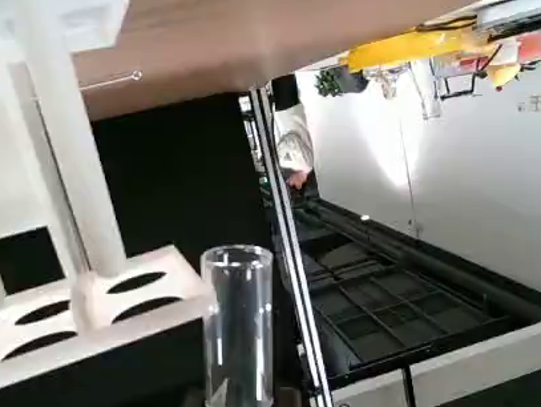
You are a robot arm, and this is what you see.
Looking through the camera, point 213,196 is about 1.32 metres away.
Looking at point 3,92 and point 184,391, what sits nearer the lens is point 3,92.
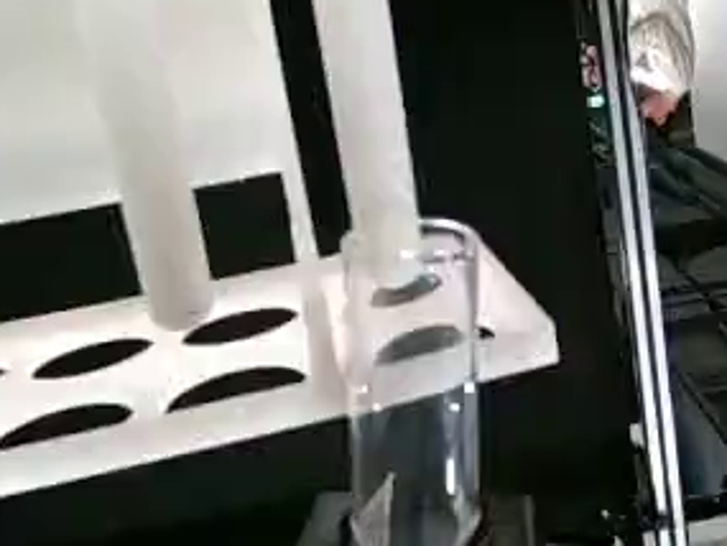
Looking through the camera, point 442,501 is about 0.14 metres away.
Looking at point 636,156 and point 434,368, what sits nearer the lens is point 434,368.
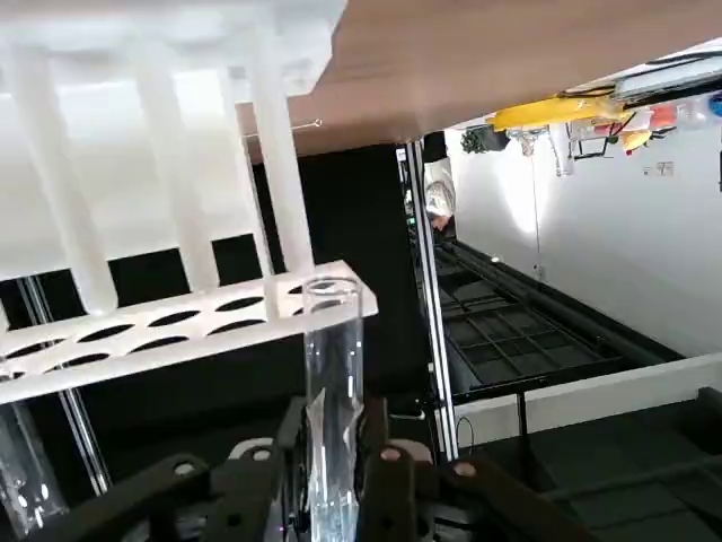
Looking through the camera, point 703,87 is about 0.52 metres away.
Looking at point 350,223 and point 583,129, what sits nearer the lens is point 583,129.
